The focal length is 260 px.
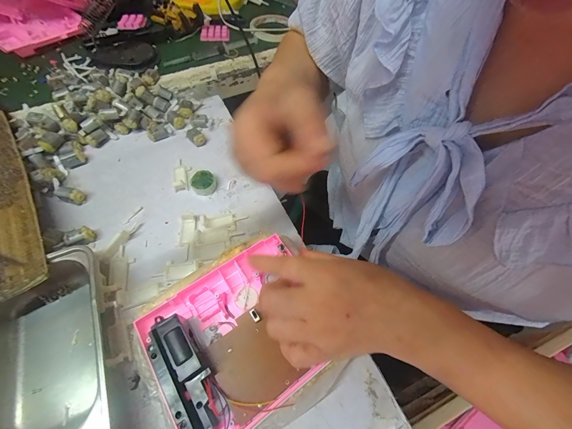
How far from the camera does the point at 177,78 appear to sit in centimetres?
47.0

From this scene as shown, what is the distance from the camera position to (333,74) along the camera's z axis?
322 millimetres

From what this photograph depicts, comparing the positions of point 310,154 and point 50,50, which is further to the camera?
point 50,50

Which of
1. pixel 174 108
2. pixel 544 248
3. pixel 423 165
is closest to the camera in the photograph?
pixel 544 248

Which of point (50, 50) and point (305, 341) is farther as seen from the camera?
point (50, 50)

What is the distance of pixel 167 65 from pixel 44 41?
0.756ft

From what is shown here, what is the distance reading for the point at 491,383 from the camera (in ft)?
0.630

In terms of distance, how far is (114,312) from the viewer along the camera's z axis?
0.281 meters

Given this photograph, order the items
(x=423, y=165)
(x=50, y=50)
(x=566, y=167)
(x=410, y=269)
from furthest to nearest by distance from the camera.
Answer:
(x=50, y=50) → (x=410, y=269) → (x=423, y=165) → (x=566, y=167)

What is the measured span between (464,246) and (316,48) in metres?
0.265

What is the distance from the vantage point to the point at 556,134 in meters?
0.148

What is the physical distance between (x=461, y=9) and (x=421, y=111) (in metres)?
0.062

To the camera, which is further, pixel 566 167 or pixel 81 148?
pixel 81 148

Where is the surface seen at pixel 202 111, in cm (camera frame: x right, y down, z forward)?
(-14.3, -17.7, 45.3)

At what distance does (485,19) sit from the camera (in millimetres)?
153

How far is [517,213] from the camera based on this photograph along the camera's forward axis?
174 millimetres

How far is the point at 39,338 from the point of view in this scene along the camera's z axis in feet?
0.882

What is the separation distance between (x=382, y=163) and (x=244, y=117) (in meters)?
0.115

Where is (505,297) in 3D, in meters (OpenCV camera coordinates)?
(0.177, 0.067, 0.213)

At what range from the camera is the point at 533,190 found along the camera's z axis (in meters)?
0.164

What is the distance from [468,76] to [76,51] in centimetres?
65.9

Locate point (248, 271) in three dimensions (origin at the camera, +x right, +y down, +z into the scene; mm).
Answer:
(-41, 61, 287)

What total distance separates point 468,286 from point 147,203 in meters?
0.376
